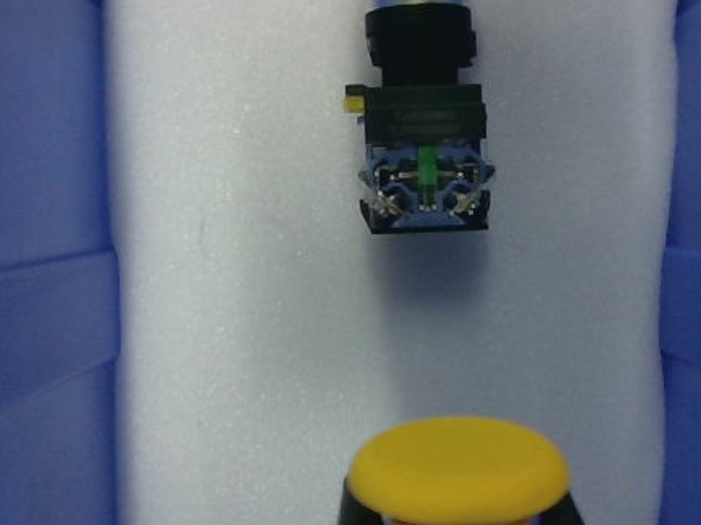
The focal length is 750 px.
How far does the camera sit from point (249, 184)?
231 mm

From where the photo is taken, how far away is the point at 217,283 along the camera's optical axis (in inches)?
9.20

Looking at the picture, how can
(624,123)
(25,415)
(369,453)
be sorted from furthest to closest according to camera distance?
(624,123)
(25,415)
(369,453)

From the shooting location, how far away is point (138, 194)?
232mm

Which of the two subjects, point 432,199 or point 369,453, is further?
point 432,199

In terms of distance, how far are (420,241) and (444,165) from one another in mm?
37

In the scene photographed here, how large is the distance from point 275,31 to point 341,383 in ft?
0.360

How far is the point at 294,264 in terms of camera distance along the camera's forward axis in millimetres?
233

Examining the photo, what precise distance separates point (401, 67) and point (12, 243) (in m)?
0.105

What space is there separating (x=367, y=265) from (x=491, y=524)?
0.394 ft

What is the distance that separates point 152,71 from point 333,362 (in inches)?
4.08

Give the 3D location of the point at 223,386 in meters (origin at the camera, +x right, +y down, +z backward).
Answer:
(-0.039, 0.038, -0.236)

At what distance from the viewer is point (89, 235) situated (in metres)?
0.219

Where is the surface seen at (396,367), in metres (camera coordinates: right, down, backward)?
(0.014, 0.033, -0.233)

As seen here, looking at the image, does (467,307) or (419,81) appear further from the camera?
(467,307)

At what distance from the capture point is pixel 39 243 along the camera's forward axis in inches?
7.50

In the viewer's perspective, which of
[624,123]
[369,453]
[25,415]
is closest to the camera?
[369,453]

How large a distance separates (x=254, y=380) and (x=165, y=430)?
31mm

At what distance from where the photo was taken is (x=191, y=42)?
228 millimetres

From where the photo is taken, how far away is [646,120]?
224 millimetres

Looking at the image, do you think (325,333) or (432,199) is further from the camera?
(325,333)

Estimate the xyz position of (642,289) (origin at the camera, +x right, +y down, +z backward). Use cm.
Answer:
(9.1, 0.9, -22.8)

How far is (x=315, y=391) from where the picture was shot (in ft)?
0.771
